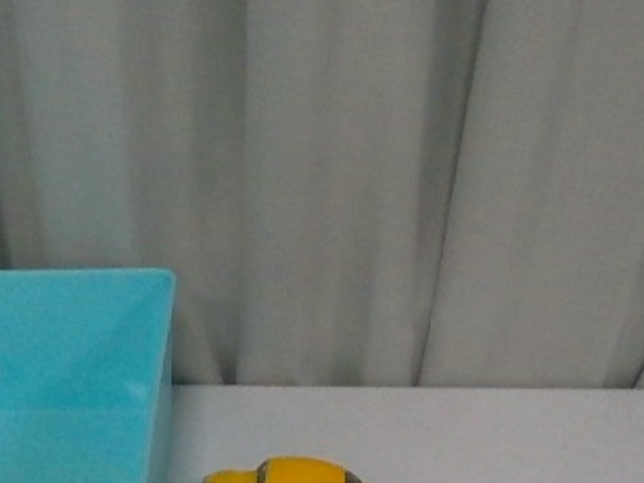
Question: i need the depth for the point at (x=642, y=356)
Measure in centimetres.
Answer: Looks like 59.8 centimetres.

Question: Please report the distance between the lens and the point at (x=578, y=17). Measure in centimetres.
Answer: It's roughly 46.4 centimetres from the lens.

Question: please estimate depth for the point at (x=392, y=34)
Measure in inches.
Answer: Somewhere near 18.7 inches.

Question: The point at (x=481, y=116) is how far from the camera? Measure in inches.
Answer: The depth is 19.4 inches.

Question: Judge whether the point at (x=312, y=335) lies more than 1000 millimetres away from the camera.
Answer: no

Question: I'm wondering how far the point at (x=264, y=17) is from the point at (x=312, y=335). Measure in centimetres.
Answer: Around 21.5 centimetres.

